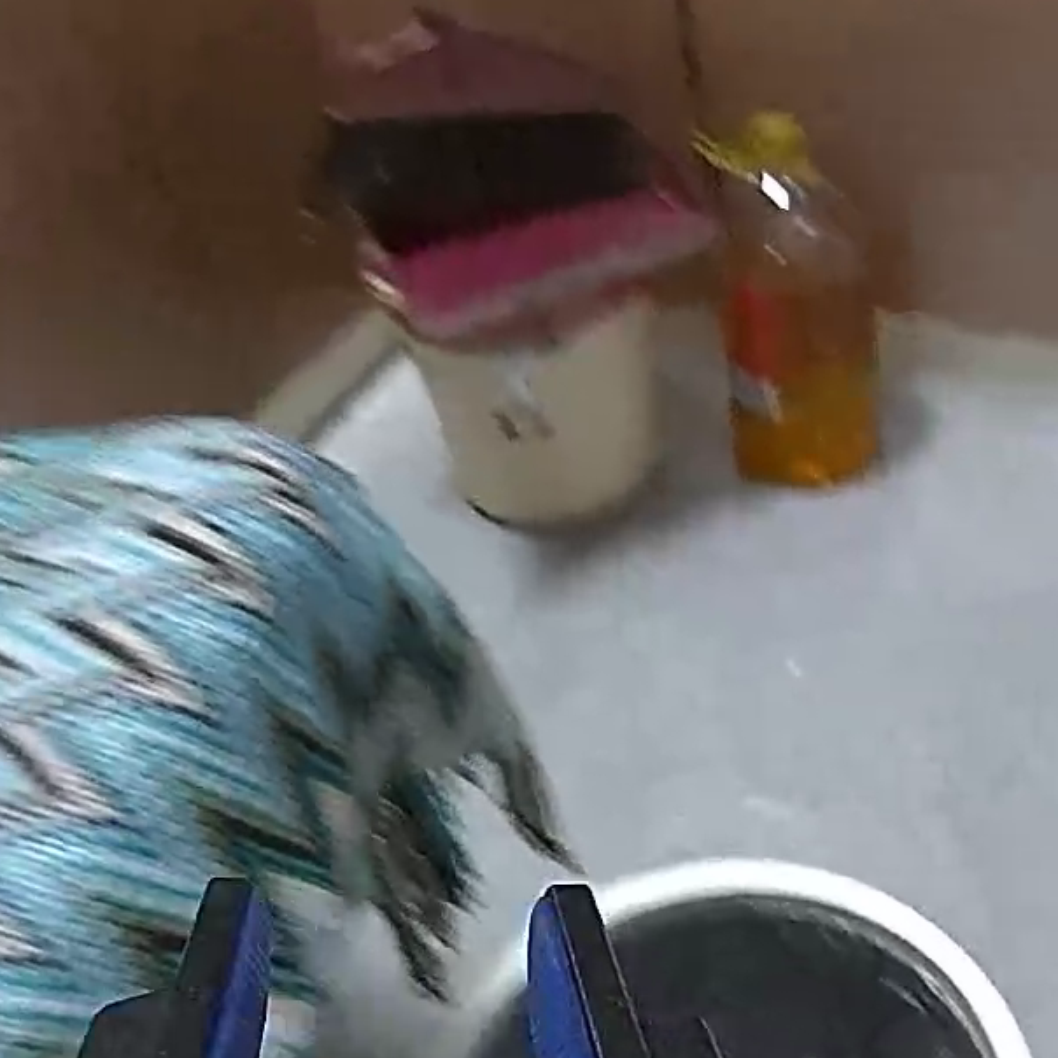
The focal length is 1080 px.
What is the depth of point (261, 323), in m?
1.176
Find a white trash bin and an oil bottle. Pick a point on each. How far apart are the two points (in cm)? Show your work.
White trash bin: pixel (550, 437), depth ≈ 97.3 cm
Oil bottle: pixel (794, 270), depth ≈ 86.2 cm
Offset across the image ≈ 24.8 cm
Depth offset = 97.3 − 86.2 = 11.1 cm
Distance = √(offset across the image² + depth offset²) = √(24.8² + 11.1²) = 27.2 cm
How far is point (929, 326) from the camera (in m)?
1.014
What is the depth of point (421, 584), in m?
0.406
